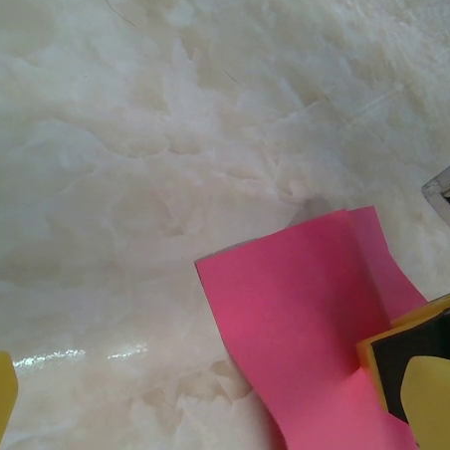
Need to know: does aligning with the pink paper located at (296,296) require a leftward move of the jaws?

No

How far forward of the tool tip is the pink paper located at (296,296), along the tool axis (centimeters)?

12.1

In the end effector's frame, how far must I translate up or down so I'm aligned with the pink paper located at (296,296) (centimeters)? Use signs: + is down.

6.3

